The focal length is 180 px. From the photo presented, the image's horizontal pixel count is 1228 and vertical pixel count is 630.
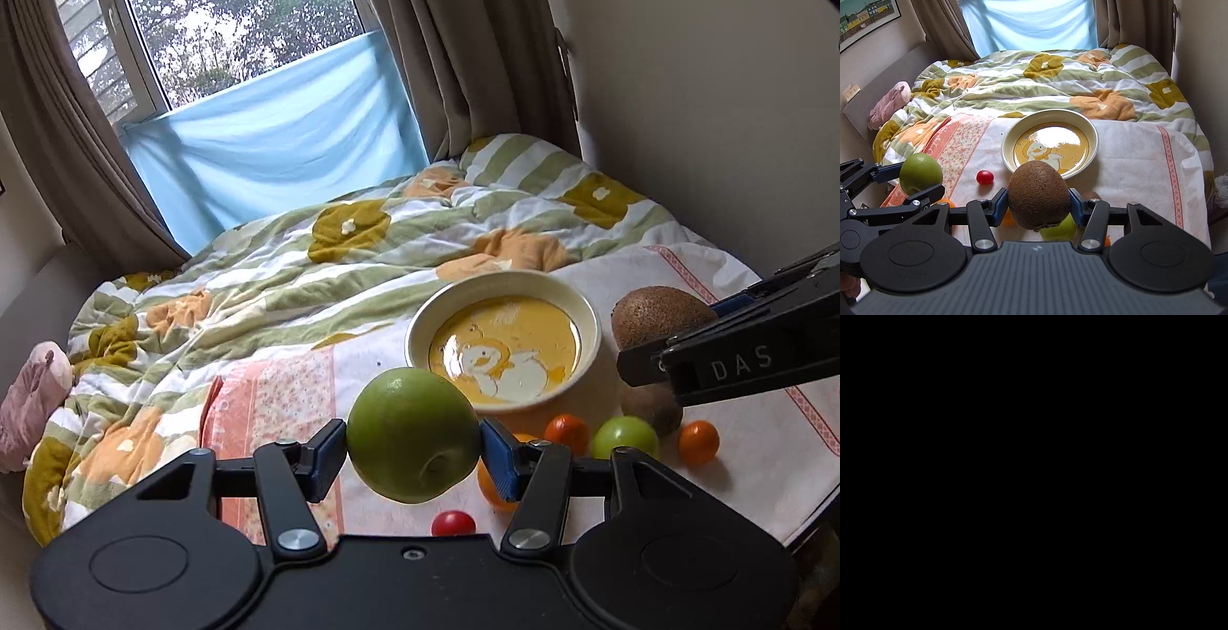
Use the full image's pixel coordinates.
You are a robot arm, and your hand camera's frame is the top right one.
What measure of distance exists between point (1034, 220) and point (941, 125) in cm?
53.8

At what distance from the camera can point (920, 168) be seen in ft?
0.520

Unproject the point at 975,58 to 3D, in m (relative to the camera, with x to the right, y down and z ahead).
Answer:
(-0.585, -0.874, 1.513)

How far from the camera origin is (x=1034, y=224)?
115 mm

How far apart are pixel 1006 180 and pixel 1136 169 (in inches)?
10.38

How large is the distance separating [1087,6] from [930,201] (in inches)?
62.23

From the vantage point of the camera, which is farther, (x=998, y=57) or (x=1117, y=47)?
(x=998, y=57)

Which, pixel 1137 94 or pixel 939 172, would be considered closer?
pixel 939 172

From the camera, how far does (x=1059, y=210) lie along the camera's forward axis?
4.47 inches

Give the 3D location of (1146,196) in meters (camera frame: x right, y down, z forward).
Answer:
(0.199, 0.087, 0.275)

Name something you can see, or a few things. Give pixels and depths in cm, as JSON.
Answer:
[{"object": "brown kiwi", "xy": [1039, 196], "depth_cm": 11.4}, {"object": "towel", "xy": [1131, 155], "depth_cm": 34.0}, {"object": "flowery blanket", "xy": [1034, 78], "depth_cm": 97.5}, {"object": "red tomato", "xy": [985, 177], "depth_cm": 35.1}, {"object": "duck plate", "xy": [1092, 135], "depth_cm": 36.2}]

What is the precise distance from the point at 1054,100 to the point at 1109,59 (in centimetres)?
62.5

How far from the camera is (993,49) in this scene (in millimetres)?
1539

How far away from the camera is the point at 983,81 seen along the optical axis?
107.4 cm

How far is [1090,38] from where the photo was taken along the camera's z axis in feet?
4.159

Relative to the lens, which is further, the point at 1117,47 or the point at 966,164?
the point at 1117,47

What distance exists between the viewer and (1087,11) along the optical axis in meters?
1.097

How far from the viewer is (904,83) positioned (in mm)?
962
